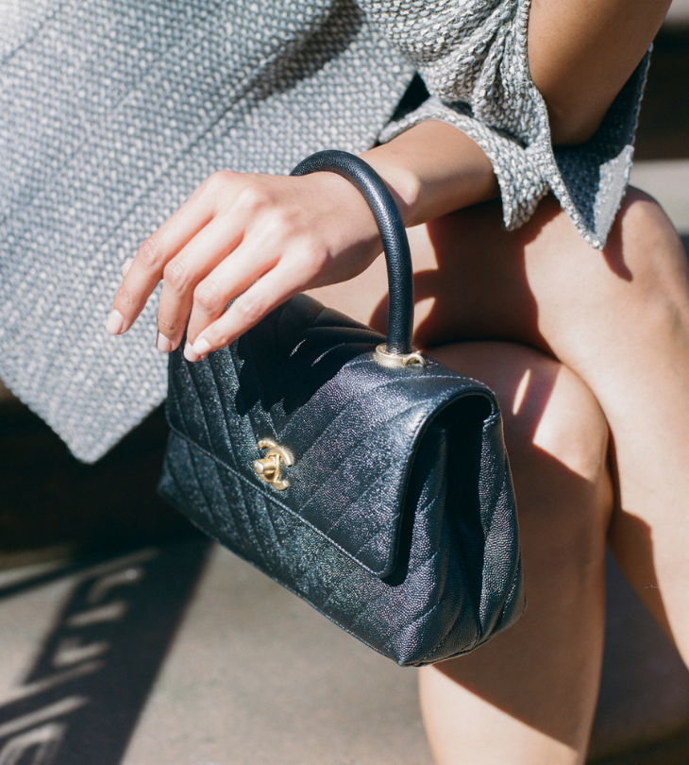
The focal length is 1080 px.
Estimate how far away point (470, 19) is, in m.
0.547
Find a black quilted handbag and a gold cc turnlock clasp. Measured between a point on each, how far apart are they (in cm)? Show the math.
Black quilted handbag: pixel (355, 465), depth ≈ 50.4 cm
Gold cc turnlock clasp: pixel (273, 464), depth ≈ 54.1 cm
Gap across the image ≈ 4.1 cm
Depth gap = 54.1 - 50.4 = 3.7 cm
Total distance = √(gap across the image² + depth gap²) = √(4.1² + 3.7²) = 5.5 cm
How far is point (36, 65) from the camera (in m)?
0.625
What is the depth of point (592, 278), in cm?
59.2
